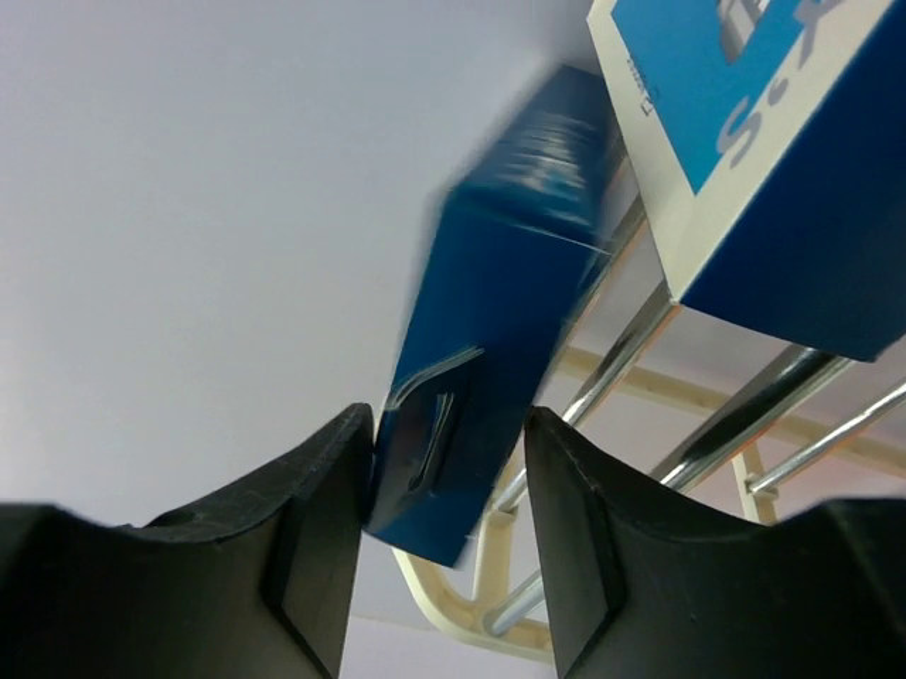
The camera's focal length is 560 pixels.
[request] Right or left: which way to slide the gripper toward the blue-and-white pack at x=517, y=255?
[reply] right
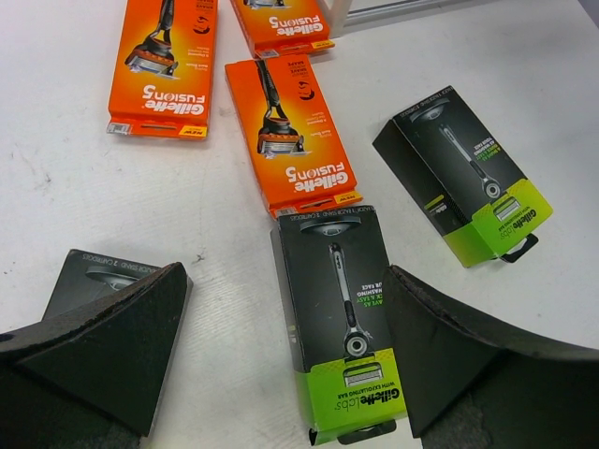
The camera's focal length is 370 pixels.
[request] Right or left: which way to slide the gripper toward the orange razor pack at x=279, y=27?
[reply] left
